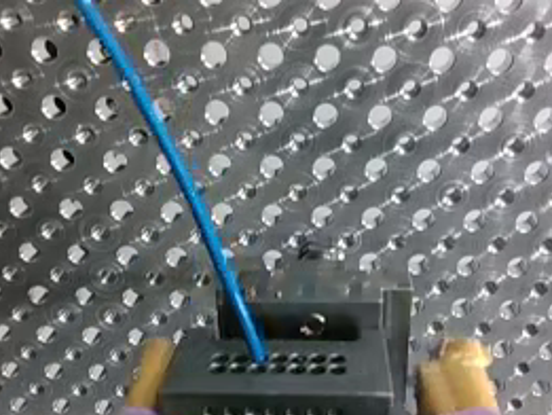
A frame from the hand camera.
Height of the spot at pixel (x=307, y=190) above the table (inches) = 0
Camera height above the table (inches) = 9
